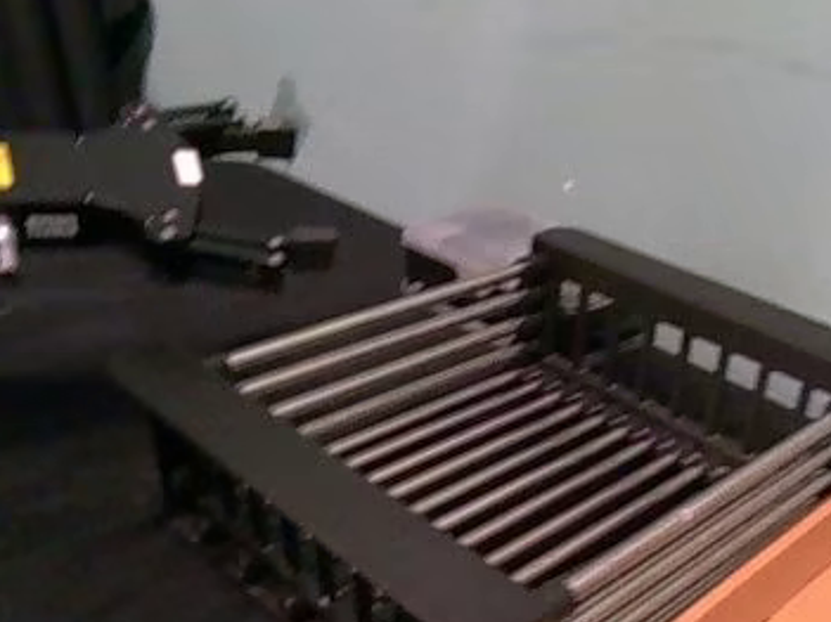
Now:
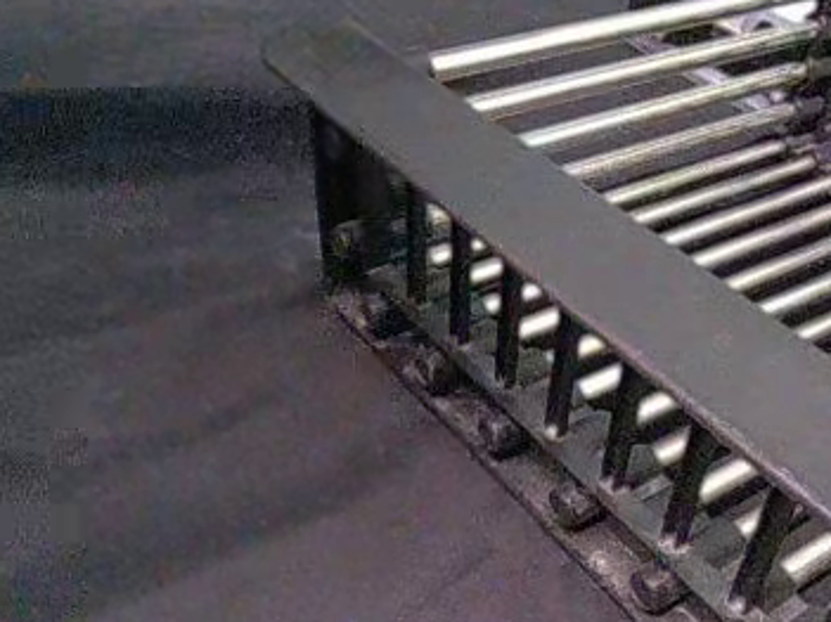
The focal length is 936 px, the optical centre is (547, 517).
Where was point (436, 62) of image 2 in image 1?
[233, 358]
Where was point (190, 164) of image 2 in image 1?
[63, 428]
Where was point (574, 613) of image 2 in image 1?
out of view
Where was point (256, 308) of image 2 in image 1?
[116, 534]
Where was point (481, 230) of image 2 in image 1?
[247, 480]
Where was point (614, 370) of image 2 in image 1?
hidden
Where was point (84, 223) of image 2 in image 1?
out of view
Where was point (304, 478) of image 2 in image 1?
out of view
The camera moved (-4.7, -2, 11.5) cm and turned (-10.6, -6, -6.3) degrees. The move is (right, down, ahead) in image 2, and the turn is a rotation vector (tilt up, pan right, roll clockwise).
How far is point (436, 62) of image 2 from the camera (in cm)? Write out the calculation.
Match in image 1: (233, 358)
Lens distortion: small
Corrected for the turn = (233, 358) rotated by (10.6, 6, 6.3) degrees = (354, 150)
Shift in y = 150 - 62 = 88 px
Pixels from centre = 150 - 517 = -367 px
Depth = (focal length · move down - pixels from centre · move ahead) / shift = (936 · (-2) - (-367) · 11.5) / 88 = (-1872 - (-4220.5)) / 88 = 2348.5 / 88 = 26.7 cm
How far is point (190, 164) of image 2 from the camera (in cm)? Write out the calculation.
Match in image 1: (63, 428)
Lens distortion: small
Corrected for the turn = (63, 428) rotated by (10.6, 6, 6.3) degrees = (187, 209)
Shift in y = 209 - 164 = 45 px
Pixels from centre = 209 - 517 = -308 px
Depth = (focal length · move down - pixels from centre · move ahead) / shift = (936 · (-2) - (-308) · 11.5) / 45 = (-1872 - (-3542)) / 45 = 1670 / 45 = 37.1 cm
